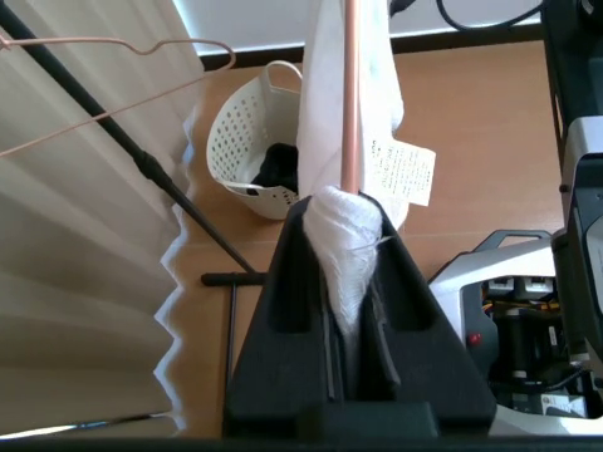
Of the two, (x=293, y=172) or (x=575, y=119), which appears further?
(x=293, y=172)

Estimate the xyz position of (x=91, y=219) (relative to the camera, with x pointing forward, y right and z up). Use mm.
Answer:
(1084, -558, 18)

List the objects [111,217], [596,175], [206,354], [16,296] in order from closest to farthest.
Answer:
[596,175] < [16,296] < [111,217] < [206,354]

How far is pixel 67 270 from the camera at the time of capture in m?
0.961

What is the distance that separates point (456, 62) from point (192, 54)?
108.7 cm

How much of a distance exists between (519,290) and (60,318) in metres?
1.160

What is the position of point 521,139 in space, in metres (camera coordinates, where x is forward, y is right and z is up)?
(1.463, 0.791, 0.309)

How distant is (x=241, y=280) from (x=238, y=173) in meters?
0.406

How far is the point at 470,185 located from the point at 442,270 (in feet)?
1.567

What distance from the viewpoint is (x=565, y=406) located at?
974 mm

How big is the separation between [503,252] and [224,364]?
92.7cm

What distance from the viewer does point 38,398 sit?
803 mm

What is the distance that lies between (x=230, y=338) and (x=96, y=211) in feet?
1.925

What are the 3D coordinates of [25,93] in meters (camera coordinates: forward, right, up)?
(0.818, -0.553, 0.266)

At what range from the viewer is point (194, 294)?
1.478 m

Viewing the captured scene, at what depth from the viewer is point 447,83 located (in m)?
1.611

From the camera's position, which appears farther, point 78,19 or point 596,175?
point 78,19

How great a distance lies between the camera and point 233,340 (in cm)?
137.3

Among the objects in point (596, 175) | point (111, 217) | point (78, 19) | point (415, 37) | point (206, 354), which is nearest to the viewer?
point (596, 175)

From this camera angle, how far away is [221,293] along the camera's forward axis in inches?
57.48

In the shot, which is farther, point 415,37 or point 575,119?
point 415,37

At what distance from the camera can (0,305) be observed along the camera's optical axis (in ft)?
2.424

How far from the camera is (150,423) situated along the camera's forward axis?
114.8 centimetres
